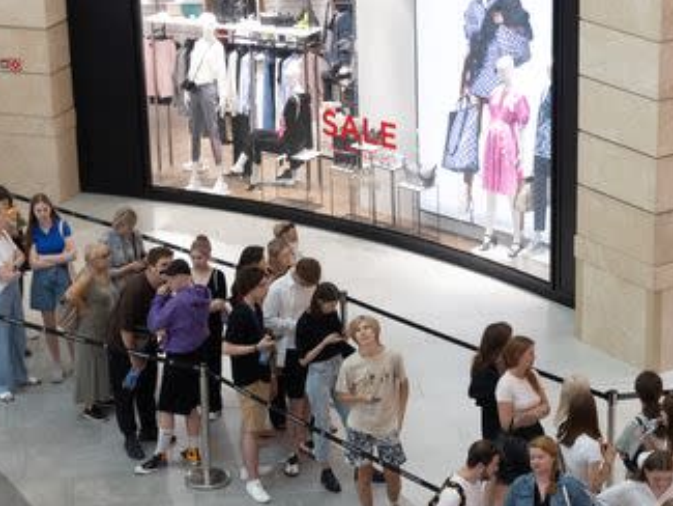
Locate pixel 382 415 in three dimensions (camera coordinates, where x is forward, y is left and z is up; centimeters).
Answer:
(1301, -29, -102)

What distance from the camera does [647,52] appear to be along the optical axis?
15370mm

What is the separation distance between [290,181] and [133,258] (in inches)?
191

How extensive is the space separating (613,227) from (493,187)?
6.98 feet

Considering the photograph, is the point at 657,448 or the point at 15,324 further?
the point at 15,324

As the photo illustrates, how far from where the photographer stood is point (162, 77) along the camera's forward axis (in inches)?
798

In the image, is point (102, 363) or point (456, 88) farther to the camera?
point (456, 88)

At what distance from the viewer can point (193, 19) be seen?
1988 cm

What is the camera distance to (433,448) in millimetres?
14912

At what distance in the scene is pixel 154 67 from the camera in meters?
20.3

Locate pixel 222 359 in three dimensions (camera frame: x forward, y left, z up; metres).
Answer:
(15.62, 0.86, -0.80)

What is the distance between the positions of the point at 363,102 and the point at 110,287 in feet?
16.0

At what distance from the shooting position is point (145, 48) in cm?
2024

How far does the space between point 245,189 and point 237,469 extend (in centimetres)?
600

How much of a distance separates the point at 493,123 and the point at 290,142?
2602mm

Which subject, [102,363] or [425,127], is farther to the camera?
[425,127]

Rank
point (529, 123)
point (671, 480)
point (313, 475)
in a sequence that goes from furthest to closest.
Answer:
point (529, 123)
point (313, 475)
point (671, 480)

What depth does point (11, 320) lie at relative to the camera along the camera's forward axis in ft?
50.7

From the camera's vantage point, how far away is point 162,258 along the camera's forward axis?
14.6m

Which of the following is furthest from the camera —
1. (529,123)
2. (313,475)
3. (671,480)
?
(529,123)

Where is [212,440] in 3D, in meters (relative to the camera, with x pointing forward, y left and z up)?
(15.12, 0.91, -1.37)

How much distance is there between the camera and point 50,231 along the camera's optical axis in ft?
51.4

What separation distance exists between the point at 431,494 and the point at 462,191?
4.75 metres
